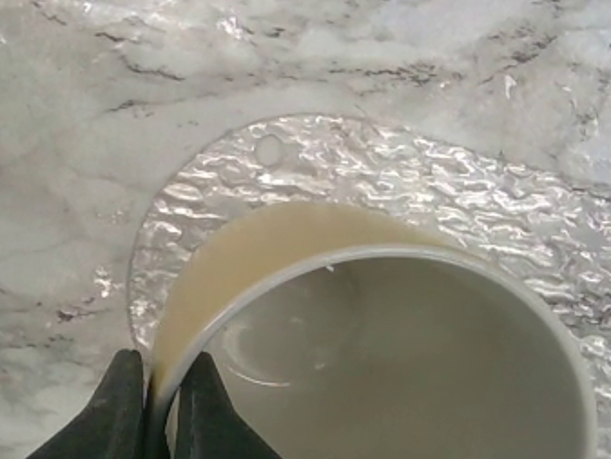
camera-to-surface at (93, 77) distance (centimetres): 21.6
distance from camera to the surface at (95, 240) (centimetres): 22.3
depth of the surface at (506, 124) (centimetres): 22.8
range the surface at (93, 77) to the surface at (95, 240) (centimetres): 5.1
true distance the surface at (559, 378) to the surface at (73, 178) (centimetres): 15.1
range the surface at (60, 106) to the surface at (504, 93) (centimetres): 13.6
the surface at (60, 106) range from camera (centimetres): 21.6
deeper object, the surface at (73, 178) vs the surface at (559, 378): surface at (73, 178)
